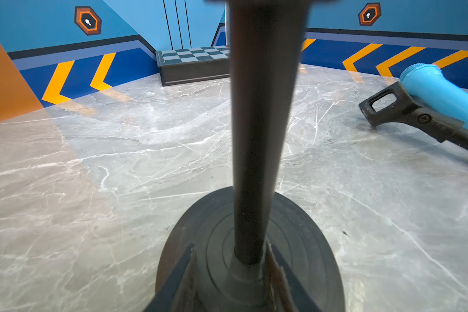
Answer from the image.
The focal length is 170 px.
The blue microphone is positioned to the gripper's right.
The fingertips would draw even with the blue microphone after a forward move of 24 cm.
